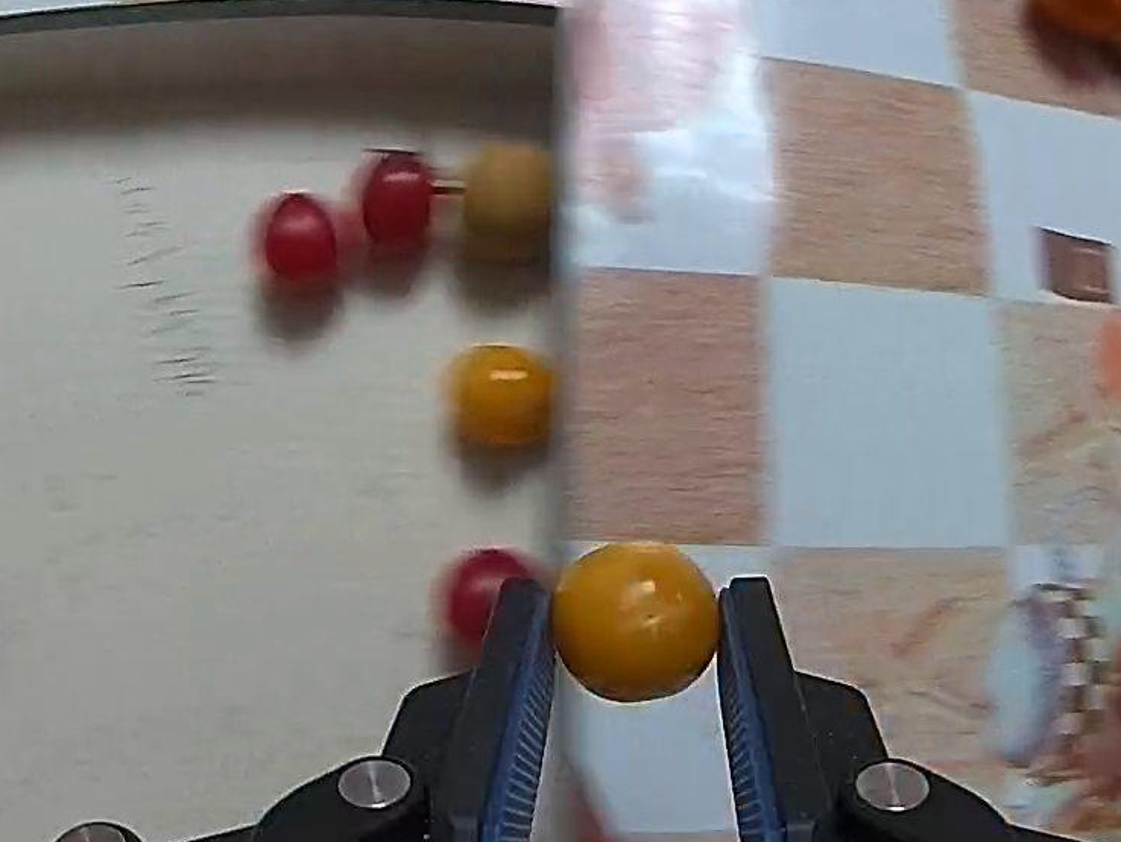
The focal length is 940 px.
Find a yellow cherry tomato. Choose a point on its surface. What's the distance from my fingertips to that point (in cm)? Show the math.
Where the fingertips would meet: pixel (634, 608), depth ~ 13.1 cm
Yellow cherry tomato: pixel (631, 605), depth ~ 11.1 cm
Ahead = object depth - fingertip depth = 11.1 - 13.1 = -2.0 cm
Right of the fingertips ~ 0.0 cm
Down from the fingertips ~ -0.6 cm
Total distance = sqrt(ahead**2 + right**2 + down**2) = sqrt((-2.0)**2 + 0.0**2 + (-0.6)**2) = 2.1 cm
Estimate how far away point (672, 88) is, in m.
0.24
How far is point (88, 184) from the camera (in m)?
0.21
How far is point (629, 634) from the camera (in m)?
0.11
